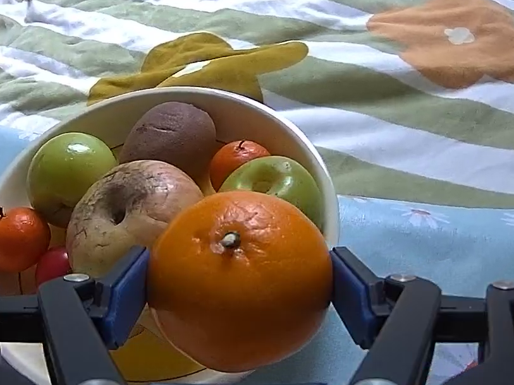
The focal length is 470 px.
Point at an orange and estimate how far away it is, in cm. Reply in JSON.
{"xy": [238, 281], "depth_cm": 11.3}
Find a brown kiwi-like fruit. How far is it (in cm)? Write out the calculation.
Pixel: (175, 133)
Edge pixels: (132, 128), (216, 147)
Apparent size = sqrt((216 - 132)**2 + (147 - 128)**2) = 86 px
Physical size ~ 5.1 cm
Depth = focal length * physical size / apparent size = 470 * 5.1 / 86 = 27.9 cm
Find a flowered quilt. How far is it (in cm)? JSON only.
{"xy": [452, 62], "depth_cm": 60.4}
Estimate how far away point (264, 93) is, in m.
0.593
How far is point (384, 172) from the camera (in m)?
0.505
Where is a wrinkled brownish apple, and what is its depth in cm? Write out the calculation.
Pixel: (126, 209)
Edge pixels: (70, 261), (175, 166)
Apparent size = sqrt((175 - 70)**2 + (261 - 166)**2) = 142 px
Physical size ~ 6.5 cm
Depth = focal length * physical size / apparent size = 470 * 6.5 / 142 = 21.5 cm
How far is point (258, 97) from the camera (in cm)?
59.4
